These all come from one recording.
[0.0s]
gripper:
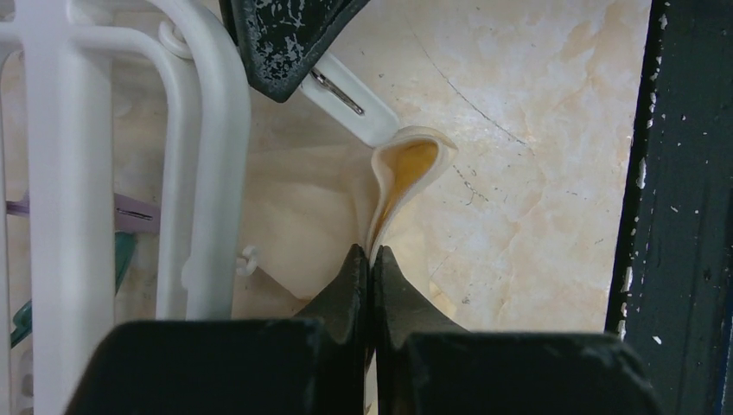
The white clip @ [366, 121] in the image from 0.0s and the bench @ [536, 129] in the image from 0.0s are 5.5 inches apart.
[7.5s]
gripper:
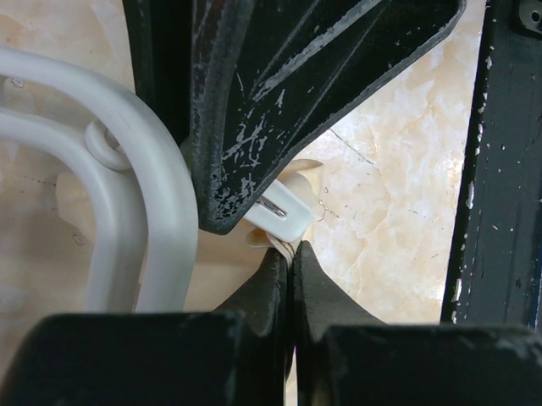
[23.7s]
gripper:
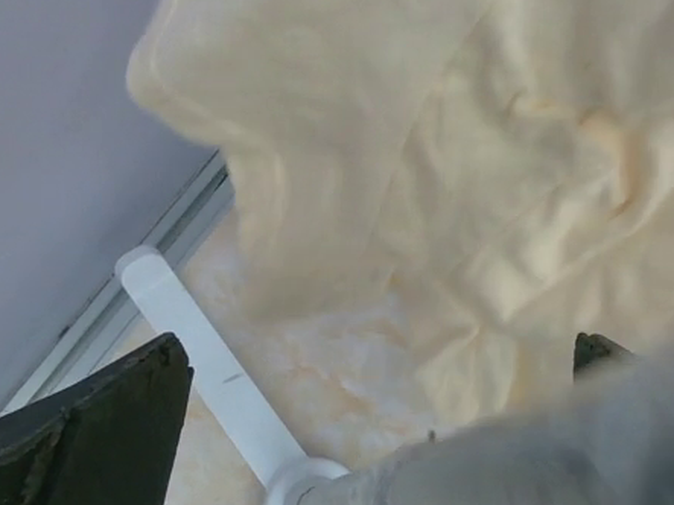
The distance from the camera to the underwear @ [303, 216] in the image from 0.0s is 7.7 inches.
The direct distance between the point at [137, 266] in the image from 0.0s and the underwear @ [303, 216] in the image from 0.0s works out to 3.9 inches.
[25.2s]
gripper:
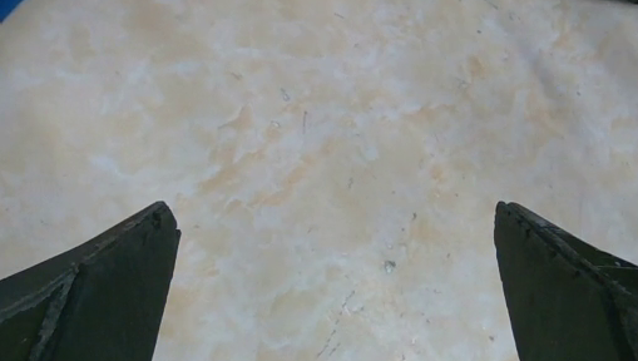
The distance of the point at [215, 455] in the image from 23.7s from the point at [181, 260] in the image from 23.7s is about 5.0 inches.
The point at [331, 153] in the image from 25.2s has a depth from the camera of 15.7 inches.
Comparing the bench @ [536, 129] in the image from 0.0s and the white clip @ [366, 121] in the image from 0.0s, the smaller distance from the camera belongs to the white clip.
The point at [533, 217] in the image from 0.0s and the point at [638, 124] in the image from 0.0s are 3.4 inches apart.
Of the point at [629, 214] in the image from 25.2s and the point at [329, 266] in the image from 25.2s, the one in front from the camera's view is the point at [329, 266] in the image from 25.2s.
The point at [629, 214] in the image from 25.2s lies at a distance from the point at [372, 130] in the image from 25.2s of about 9.4 inches.
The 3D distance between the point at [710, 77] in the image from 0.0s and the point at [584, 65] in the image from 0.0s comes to 3.0 inches.
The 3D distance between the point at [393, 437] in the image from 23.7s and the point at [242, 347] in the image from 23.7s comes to 4.3 inches.
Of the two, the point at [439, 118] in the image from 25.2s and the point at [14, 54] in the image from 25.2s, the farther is the point at [439, 118] in the image from 25.2s.
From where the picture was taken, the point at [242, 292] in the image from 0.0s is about 8.1 inches away.
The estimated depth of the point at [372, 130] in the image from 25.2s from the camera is 16.3 inches.
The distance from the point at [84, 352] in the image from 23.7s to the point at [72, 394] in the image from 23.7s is 12.4 inches.
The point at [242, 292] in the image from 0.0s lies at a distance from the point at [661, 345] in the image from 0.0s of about 9.6 inches.
